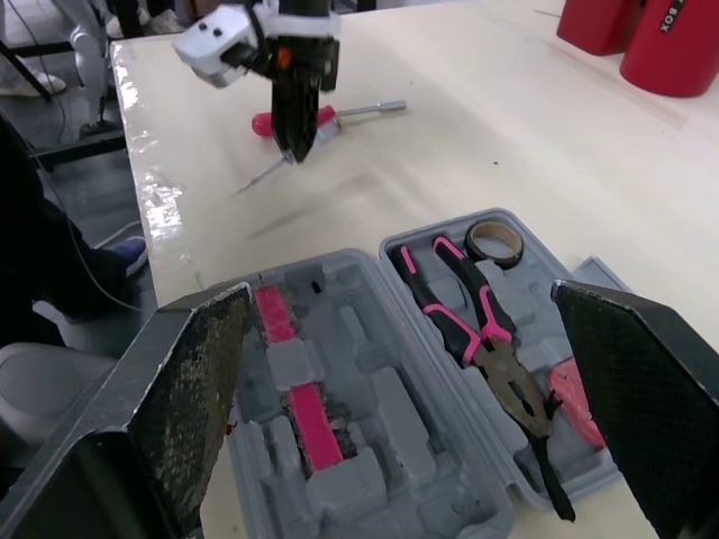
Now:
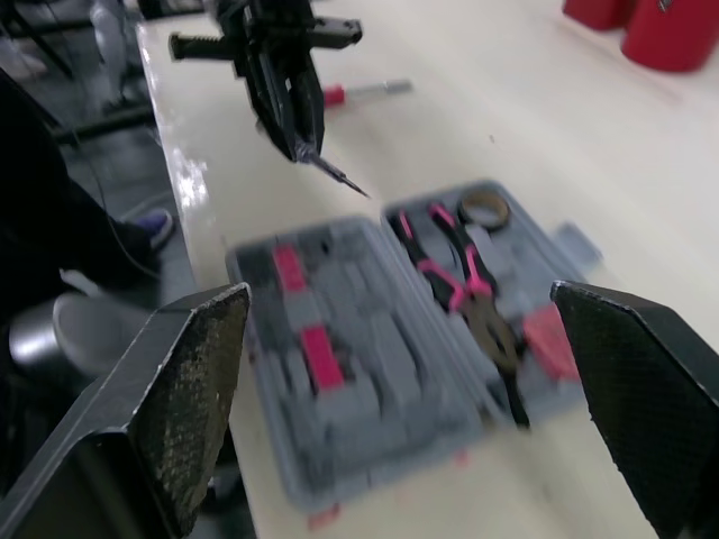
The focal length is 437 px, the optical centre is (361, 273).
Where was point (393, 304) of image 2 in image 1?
[398, 356]
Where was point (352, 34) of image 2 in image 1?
moved
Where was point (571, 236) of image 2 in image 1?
[594, 270]
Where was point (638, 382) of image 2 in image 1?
on the gripper
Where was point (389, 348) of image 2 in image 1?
[395, 412]
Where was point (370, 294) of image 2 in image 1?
[370, 344]
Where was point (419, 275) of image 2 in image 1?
[427, 320]
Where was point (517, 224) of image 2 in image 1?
[533, 258]
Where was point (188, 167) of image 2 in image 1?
[160, 195]
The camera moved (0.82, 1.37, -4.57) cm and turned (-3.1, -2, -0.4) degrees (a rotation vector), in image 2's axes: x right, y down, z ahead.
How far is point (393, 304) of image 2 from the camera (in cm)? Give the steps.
Same point in image 1: (398, 356)
Lens distortion: small
Without the rotation = (398, 356) rotated by (3.1, 2, 0.4) degrees = (413, 332)
Parallax in y = 332 - 304 = 28 px
Pixels from centre = 332 - 273 = 59 px
Depth = (focal length * move down - pixels from centre * move ahead) / parallax = (437 * 1.37 - 59 * (-4.57)) / 28 = (598.69 - (-269.63)) / 28 = 868.32 / 28 = 31.0 cm
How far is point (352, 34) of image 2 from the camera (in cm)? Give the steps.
Same point in image 1: it moved, so can't triangulate
Depth ~ 28.1 cm
